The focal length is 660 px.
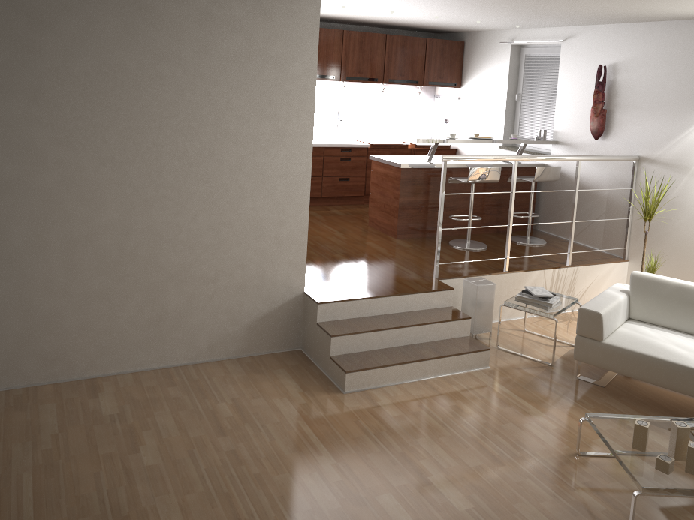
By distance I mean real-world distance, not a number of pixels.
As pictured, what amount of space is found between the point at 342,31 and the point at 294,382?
4754 mm

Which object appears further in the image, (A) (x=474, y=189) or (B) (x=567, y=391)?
(A) (x=474, y=189)

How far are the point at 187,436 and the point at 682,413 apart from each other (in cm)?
321

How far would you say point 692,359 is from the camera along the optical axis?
4513 millimetres

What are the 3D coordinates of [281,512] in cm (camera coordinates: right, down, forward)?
(-32, 119, 341)

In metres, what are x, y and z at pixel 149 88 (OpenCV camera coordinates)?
(-1.30, -1.11, 4.18)

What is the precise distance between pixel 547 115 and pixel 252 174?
14.3 feet

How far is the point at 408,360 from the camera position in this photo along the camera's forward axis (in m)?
4.79

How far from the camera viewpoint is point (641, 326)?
5.05m

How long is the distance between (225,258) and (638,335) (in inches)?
118

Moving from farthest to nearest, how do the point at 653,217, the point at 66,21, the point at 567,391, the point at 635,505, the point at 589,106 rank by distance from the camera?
the point at 589,106 > the point at 653,217 > the point at 567,391 > the point at 66,21 > the point at 635,505

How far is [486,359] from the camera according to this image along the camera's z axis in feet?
16.8

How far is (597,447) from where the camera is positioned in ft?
13.7

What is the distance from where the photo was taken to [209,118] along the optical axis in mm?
4412

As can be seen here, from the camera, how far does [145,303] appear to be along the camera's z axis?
4587mm

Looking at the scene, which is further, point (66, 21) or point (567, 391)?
point (567, 391)

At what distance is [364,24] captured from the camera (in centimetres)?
828

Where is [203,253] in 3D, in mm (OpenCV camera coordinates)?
(-1005, -50, 4670)

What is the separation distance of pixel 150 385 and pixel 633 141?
195 inches

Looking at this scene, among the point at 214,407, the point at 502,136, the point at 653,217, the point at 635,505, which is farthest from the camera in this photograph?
the point at 502,136

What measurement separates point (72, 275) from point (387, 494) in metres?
2.37

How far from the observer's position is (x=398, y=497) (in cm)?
359

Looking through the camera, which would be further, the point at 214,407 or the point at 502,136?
the point at 502,136
